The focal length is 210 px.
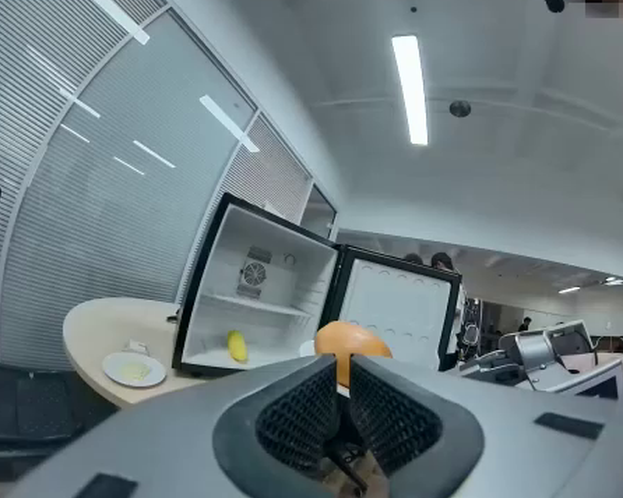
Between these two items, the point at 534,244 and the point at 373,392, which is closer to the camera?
the point at 373,392

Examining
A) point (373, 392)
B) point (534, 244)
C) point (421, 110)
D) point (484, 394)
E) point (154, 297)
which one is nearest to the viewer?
point (484, 394)

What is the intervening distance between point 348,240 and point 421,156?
5.621ft

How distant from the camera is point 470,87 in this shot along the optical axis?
58.63 inches

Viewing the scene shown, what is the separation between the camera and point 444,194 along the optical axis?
8.210 ft

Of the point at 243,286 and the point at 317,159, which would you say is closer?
the point at 243,286

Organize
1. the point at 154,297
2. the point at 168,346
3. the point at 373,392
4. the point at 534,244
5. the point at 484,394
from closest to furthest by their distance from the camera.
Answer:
the point at 484,394 → the point at 373,392 → the point at 168,346 → the point at 154,297 → the point at 534,244

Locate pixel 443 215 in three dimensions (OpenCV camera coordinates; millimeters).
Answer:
(1749, -455, 2458)

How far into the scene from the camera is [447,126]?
2.04m

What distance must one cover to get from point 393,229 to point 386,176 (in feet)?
2.87

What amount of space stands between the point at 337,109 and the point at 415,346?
9.146 ft

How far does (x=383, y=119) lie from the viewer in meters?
2.31

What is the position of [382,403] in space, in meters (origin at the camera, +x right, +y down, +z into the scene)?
(0.028, 0.066, 0.074)

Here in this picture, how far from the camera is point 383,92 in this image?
199.3 centimetres

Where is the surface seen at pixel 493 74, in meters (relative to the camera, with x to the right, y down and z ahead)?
(1.724, -1.755, 1.242)

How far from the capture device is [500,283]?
2783mm

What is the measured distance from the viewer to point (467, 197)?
2.34m

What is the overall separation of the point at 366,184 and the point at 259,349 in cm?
295.2

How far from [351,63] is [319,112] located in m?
0.68

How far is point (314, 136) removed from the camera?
234.6 cm

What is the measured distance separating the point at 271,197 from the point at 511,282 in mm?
4047

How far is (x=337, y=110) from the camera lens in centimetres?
241.7
